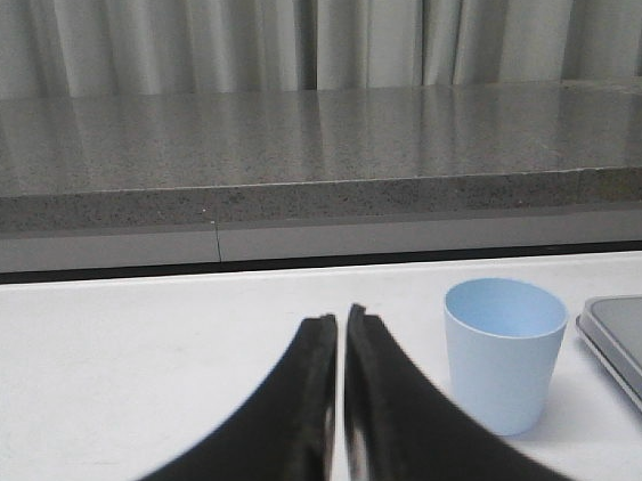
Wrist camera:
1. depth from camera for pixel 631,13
roughly 109.8 centimeters
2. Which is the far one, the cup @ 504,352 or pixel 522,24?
pixel 522,24
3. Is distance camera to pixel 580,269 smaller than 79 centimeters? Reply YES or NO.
YES
